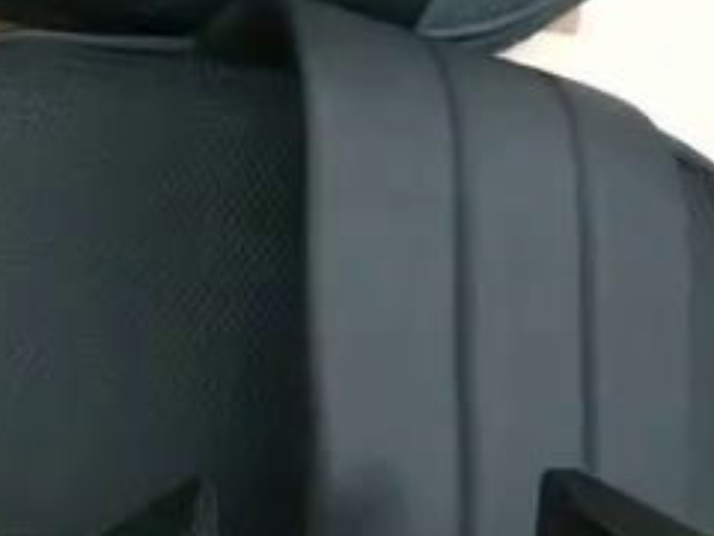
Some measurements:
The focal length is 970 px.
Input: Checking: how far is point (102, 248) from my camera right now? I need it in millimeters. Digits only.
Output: 157
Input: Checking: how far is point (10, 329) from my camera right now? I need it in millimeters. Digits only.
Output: 151
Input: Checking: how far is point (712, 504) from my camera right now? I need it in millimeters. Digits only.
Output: 184
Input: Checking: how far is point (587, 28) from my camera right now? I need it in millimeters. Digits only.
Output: 224
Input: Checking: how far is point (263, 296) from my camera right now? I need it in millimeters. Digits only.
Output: 163
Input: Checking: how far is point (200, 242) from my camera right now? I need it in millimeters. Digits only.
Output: 161
